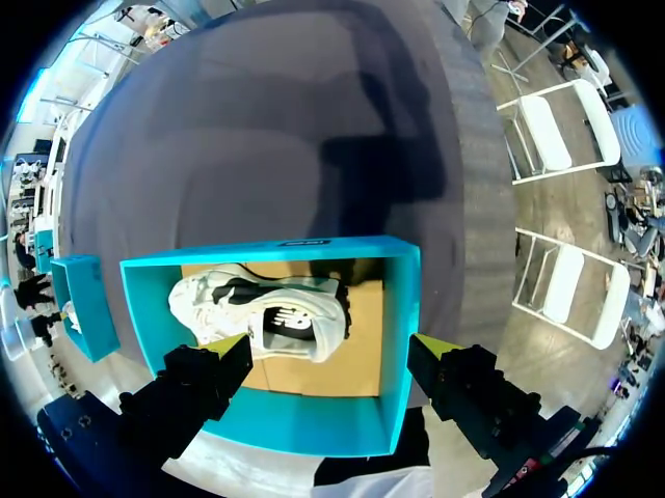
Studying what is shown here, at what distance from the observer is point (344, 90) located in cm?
28.1

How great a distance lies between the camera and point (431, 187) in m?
0.29

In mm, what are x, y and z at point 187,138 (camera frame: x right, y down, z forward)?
(-273, -220, 309)

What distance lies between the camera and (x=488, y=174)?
0.923 ft

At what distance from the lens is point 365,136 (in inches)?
11.47

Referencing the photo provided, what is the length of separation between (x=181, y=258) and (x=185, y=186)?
212 mm

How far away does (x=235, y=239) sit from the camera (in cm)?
32.6

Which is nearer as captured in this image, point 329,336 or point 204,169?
point 329,336

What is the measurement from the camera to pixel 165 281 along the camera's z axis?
29.7 centimetres

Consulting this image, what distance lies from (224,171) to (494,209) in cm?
45.1

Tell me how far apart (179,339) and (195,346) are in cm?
5.4

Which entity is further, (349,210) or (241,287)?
(349,210)

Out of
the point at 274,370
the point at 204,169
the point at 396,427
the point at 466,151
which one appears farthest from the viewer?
the point at 274,370

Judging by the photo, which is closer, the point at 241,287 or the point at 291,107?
the point at 241,287

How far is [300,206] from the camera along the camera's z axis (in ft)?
1.02

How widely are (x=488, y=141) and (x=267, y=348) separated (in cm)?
47.2

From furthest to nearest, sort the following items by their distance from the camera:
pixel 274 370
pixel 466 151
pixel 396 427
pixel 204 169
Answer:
1. pixel 274 370
2. pixel 204 169
3. pixel 466 151
4. pixel 396 427

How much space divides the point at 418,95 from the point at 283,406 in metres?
0.59

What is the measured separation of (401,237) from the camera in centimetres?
30.6

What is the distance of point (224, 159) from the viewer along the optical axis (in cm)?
31.0

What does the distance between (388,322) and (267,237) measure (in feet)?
0.70

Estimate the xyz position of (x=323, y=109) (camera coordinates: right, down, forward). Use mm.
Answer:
(-11, -226, 289)

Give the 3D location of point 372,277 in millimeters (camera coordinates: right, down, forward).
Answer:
(60, 34, 314)
